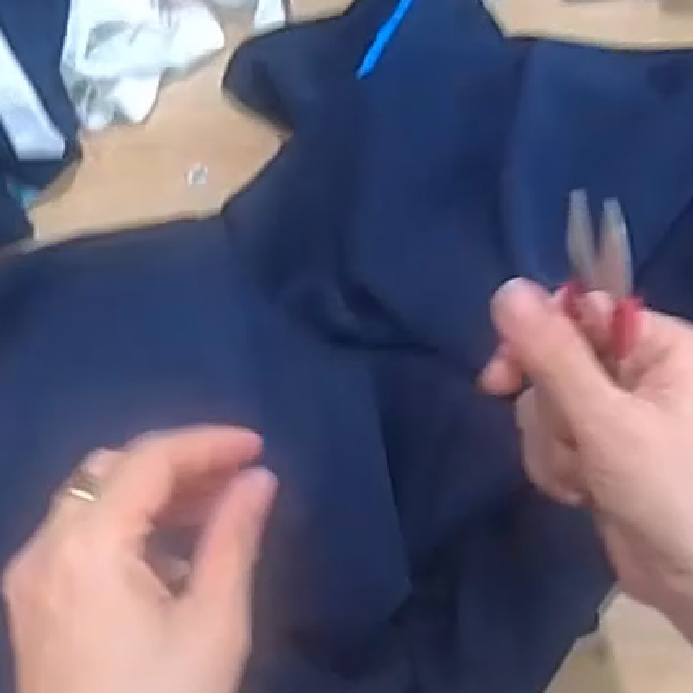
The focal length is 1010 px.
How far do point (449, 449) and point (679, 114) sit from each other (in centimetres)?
19.7

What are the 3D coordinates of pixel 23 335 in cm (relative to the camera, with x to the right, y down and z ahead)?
(-15.9, -0.5, 51.0)

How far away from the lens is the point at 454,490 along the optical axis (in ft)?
1.400

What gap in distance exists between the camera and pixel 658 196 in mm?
447

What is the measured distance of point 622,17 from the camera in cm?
57.7

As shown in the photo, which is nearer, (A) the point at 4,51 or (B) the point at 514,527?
(B) the point at 514,527

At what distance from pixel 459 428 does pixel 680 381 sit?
0.129m

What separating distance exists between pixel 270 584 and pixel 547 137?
0.243 metres

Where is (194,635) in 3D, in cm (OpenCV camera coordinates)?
(-4.5, 8.7, 30.5)

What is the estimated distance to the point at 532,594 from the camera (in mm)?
421

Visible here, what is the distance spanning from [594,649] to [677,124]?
0.817 feet

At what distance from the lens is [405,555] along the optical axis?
1.418 feet

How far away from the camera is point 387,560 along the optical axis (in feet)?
1.429

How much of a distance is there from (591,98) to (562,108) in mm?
17

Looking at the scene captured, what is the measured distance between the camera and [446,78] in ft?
1.652

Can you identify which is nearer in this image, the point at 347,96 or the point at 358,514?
the point at 358,514

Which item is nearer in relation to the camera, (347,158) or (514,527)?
(514,527)

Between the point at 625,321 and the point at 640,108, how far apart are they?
8.03 inches

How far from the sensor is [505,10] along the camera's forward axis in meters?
0.591

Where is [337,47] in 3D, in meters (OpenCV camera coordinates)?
(-0.004, -0.156, 0.530)

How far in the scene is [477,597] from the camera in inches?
16.59
